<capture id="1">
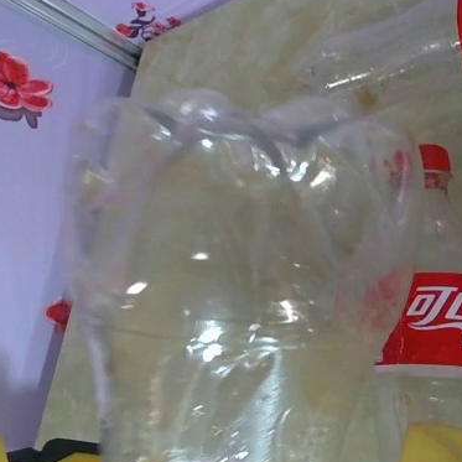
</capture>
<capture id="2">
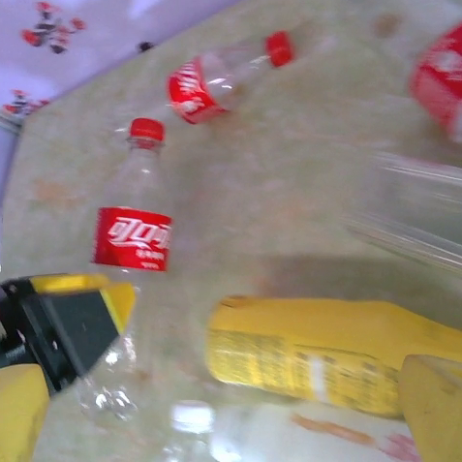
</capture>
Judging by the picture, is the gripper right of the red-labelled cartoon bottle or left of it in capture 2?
Right
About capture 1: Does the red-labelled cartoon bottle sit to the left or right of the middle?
Right
